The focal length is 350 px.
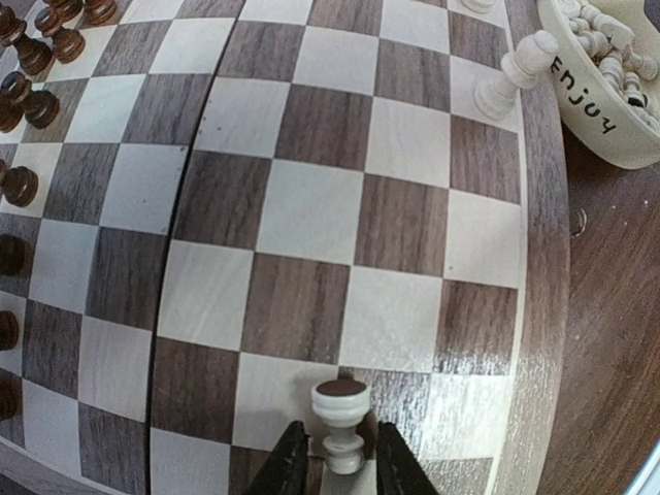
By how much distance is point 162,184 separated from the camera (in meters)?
0.103

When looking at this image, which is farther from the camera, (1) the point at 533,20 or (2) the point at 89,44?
(1) the point at 533,20

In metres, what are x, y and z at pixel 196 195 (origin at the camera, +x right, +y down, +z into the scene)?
(-0.046, -0.020, 0.103)

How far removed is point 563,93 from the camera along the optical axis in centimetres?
14.0

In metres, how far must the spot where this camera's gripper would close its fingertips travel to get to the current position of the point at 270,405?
0.024

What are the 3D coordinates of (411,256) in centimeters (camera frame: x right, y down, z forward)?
(2.3, 0.0, 10.8)

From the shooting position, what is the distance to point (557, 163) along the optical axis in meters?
0.120

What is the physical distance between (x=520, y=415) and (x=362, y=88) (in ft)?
0.429

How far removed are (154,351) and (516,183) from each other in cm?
13.8

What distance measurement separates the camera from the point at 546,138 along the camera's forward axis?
12.1 cm

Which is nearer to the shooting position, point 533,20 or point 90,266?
point 90,266

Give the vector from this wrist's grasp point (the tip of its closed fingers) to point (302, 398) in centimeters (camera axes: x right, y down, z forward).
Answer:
(-1.2, -1.1, 0.5)

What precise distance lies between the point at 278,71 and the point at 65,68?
0.334 feet

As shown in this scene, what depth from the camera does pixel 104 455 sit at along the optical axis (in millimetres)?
88

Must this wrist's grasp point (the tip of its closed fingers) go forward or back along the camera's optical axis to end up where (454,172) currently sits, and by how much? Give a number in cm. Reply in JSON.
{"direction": "forward", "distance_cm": 2.1}

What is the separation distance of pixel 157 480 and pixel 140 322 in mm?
54

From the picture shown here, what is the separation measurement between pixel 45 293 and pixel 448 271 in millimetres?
141

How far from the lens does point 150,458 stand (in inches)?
3.53

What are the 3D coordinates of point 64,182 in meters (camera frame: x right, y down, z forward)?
(-0.102, -0.028, 0.099)

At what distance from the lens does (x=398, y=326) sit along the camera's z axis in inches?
4.11

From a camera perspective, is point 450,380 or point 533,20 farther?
point 533,20

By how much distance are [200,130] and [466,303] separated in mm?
106

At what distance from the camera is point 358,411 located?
87mm

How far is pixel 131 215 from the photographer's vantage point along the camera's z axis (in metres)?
0.100

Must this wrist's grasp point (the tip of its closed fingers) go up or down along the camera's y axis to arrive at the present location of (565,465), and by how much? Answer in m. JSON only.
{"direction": "down", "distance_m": 0.051}
